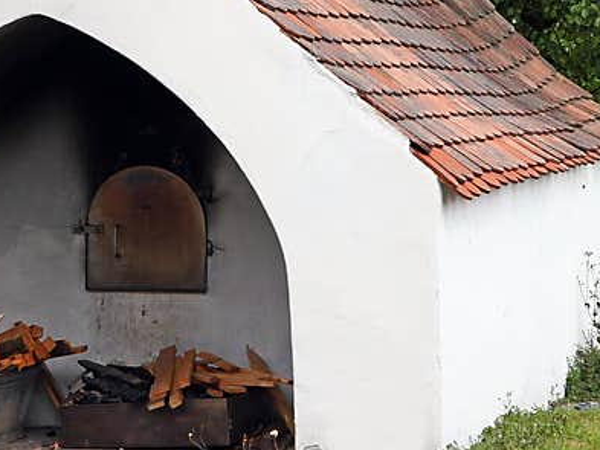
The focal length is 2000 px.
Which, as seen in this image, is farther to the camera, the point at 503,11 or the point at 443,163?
the point at 503,11

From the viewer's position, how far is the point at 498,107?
13392mm

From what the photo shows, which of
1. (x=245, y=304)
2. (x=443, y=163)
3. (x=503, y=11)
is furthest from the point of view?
(x=503, y=11)

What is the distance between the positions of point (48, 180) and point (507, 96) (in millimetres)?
3244

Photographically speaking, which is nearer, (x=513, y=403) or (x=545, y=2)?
(x=513, y=403)

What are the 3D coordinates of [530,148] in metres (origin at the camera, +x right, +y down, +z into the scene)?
(1.50, -0.50, 12.95)

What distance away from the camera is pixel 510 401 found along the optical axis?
12476 millimetres

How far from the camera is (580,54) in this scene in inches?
670

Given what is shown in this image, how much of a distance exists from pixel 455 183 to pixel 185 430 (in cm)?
271

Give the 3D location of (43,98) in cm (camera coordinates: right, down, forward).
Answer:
(-172, -85, 1336)

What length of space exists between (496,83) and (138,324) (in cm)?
303

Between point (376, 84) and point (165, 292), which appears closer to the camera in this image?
point (376, 84)

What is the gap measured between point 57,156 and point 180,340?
4.89ft

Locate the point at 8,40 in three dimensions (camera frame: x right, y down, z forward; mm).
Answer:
(-1766, -1118, 12052)

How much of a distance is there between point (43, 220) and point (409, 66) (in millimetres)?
2781

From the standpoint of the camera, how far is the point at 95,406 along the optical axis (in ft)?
41.4

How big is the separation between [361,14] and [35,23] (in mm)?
2144

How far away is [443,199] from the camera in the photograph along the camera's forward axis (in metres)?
10.8

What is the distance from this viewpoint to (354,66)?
1129 cm

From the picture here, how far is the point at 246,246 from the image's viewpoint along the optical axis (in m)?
13.1

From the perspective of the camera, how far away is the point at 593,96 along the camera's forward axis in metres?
17.1

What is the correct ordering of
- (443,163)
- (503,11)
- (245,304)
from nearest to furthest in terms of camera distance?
1. (443,163)
2. (245,304)
3. (503,11)

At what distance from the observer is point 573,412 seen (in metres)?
12.8
